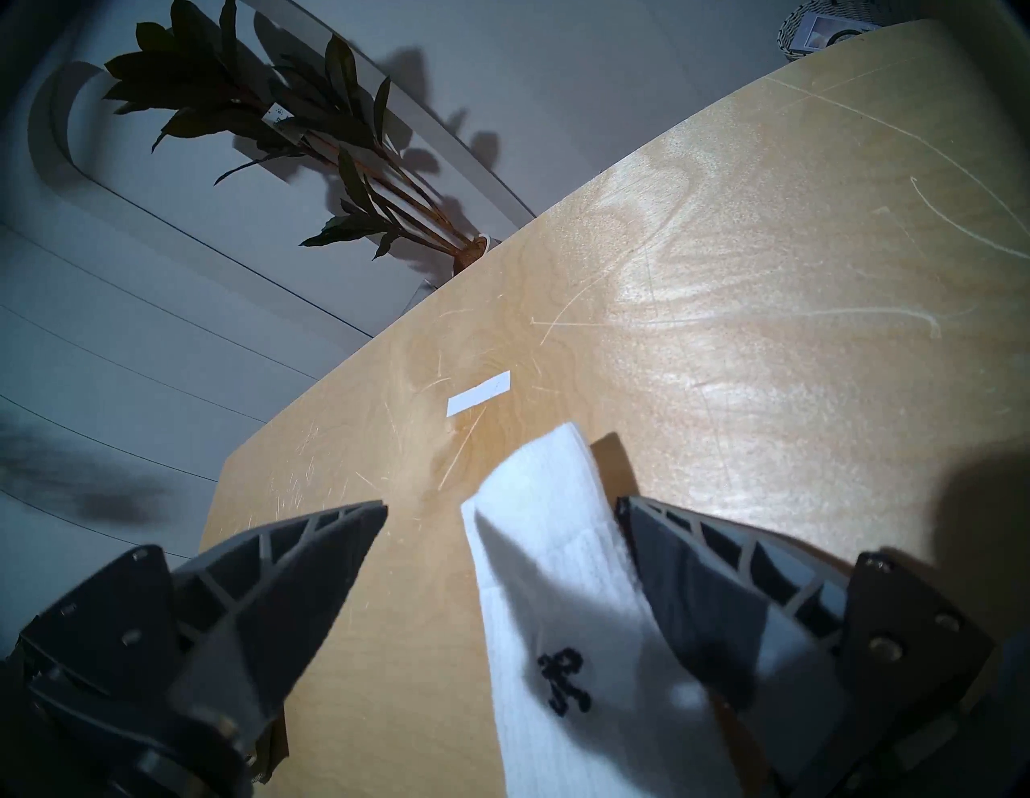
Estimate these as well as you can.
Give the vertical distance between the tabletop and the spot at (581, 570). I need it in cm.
1.6 centimeters
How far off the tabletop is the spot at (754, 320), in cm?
0.0 centimeters
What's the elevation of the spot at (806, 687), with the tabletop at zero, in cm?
3.1 centimeters
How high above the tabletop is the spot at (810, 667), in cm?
3.1 centimeters
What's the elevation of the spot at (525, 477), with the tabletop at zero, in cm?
1.7 centimeters
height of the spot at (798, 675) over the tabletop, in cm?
3.1 centimeters
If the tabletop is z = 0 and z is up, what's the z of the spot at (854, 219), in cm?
0.0 centimeters
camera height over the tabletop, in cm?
11.1 centimeters
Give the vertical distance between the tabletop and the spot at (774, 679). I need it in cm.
3.2 centimeters
